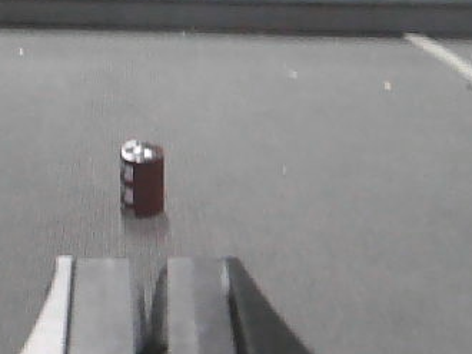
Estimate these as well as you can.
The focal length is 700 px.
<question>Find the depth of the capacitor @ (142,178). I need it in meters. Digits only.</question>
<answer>0.44</answer>
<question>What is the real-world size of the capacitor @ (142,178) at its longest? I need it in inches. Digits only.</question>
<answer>2</answer>
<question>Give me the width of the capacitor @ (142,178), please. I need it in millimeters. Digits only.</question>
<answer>27</answer>
